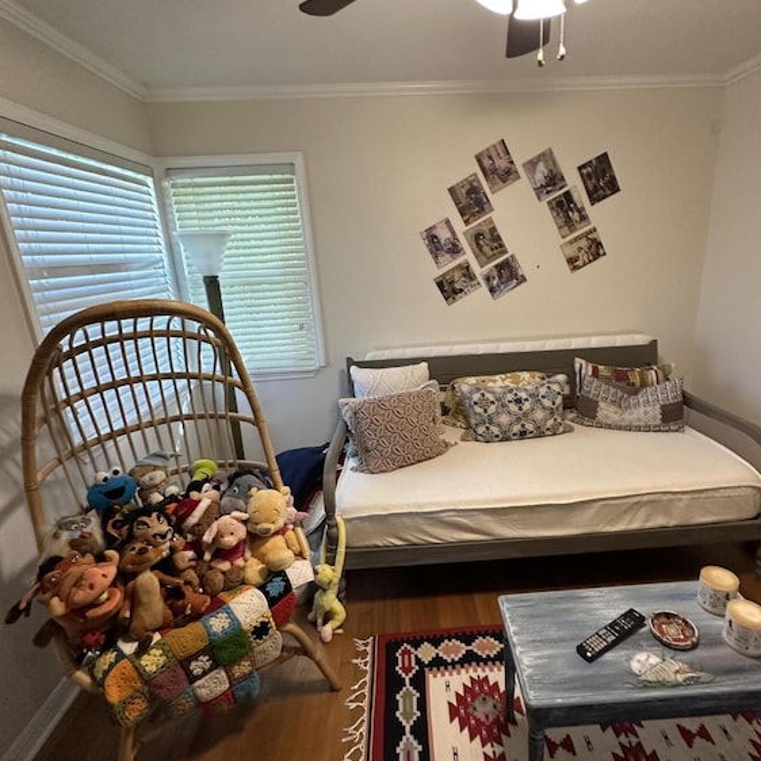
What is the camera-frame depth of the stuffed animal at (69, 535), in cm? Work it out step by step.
Edges: (42, 544), (104, 544)
True size across the line of sight ≈ 17.2 cm
Apparent size = 104 - 42 = 62 px
Focal length ≈ 450 px
Depth = focal length × true size / apparent size = 450 × 17.2 / 62 = 124.8 cm
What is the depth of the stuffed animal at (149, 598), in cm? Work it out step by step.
Edges: (140, 540), (146, 639)
True size across the line of sight ≈ 27.1 cm
Apparent size = √((146 - 140)² + (639 - 540)²) = 99 px
Depth = focal length × true size / apparent size = 450 × 27.1 / 99 = 123.2 cm
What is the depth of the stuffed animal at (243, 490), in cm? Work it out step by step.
Edges: (222, 511), (262, 473)
True size across the line of sight ≈ 20.1 cm
Apparent size = √((262 - 222)² + (511 - 473)²) = 55 px
Depth = focal length × true size / apparent size = 450 × 20.1 / 55 = 164.5 cm
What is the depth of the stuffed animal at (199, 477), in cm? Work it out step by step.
Edges: (201, 458), (201, 493)
True size across the line of sight ≈ 12.6 cm
Apparent size = 493 - 458 = 35 px
Depth = focal length × true size / apparent size = 450 × 12.6 / 35 = 162.0 cm
